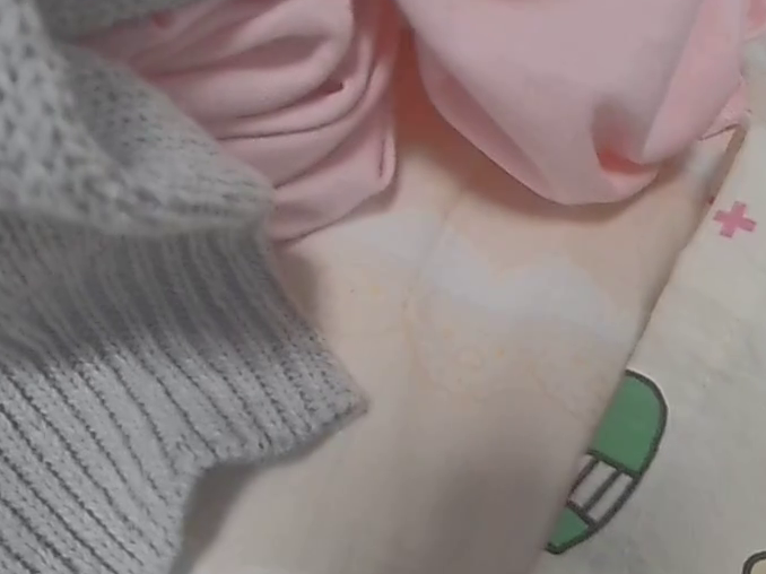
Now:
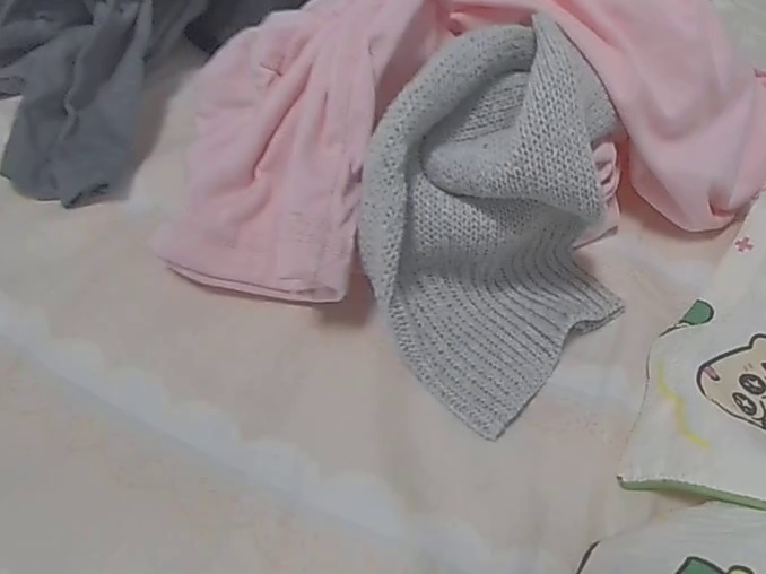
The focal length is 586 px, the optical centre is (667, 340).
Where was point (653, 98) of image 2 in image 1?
out of view
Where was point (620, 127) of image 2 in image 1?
out of view
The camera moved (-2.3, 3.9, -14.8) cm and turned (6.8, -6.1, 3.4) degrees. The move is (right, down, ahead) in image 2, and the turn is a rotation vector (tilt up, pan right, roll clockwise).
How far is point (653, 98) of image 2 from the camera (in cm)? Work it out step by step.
In image 1: out of view, so can't triangulate
Depth by eye ~ 23.3 cm
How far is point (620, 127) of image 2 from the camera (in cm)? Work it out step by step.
In image 1: out of view, so can't triangulate
Depth by eye ~ 23.3 cm
